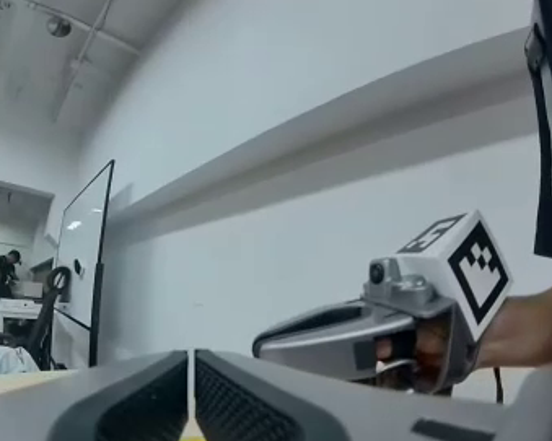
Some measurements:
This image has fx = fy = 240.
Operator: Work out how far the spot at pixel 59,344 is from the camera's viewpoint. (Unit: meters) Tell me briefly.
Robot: The spot at pixel 59,344 sits 1.898 m from the camera.
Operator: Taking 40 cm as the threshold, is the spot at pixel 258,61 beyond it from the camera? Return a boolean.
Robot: True
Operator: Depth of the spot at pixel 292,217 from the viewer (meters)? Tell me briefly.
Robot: The camera sees the spot at pixel 292,217 at a depth of 0.788 m.
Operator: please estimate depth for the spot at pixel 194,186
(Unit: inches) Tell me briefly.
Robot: The distance between the lens and the spot at pixel 194,186 is 39.0 in.
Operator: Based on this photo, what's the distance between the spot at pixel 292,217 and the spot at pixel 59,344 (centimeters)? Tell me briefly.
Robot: Going straight from the spot at pixel 292,217 to the spot at pixel 59,344 covers 309.0 cm.
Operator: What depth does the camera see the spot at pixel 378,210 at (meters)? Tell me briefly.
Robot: Along the camera's viewing axis, the spot at pixel 378,210 is 0.659 m out.
